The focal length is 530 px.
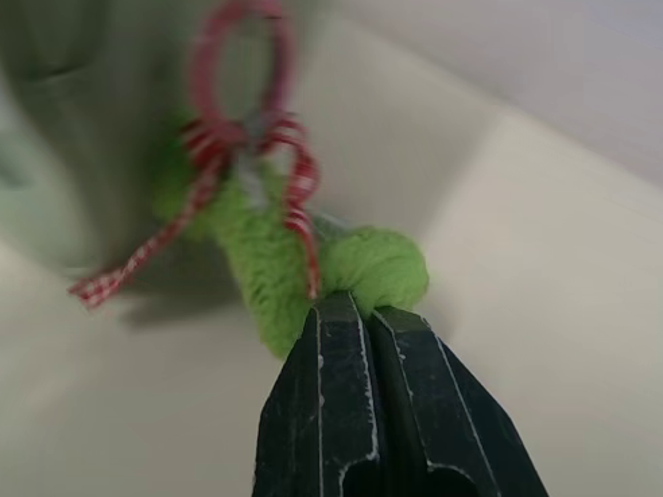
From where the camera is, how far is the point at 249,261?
0.104 metres

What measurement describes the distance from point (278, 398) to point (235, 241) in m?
0.045

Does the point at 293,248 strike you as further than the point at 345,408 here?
Yes

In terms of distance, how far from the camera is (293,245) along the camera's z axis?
103 millimetres

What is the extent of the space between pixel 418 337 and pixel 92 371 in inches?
3.23

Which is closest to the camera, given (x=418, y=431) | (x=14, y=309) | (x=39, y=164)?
(x=418, y=431)

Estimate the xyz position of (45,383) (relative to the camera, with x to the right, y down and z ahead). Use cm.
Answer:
(-6.5, 3.1, 11.9)

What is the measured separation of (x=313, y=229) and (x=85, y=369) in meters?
0.064

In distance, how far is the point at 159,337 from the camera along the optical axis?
0.125 meters

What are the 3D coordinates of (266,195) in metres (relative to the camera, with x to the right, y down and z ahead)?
(-0.013, -0.010, 0.106)

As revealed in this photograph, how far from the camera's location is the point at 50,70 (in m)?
0.078

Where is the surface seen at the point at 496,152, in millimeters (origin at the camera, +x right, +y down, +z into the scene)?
(59, -34, 192)

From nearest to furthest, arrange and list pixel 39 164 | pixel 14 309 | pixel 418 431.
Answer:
pixel 418 431 < pixel 39 164 < pixel 14 309

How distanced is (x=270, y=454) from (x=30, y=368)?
0.085 metres

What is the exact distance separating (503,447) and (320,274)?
0.048m

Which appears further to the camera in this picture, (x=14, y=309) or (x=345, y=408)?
(x=14, y=309)

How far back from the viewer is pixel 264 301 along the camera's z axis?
10.3 centimetres

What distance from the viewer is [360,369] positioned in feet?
0.227

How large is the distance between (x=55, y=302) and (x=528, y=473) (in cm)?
11.2

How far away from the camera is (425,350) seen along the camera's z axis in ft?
0.241

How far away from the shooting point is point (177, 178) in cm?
10.9

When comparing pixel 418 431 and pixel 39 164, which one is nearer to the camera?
pixel 418 431

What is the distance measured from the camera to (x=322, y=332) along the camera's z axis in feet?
0.253
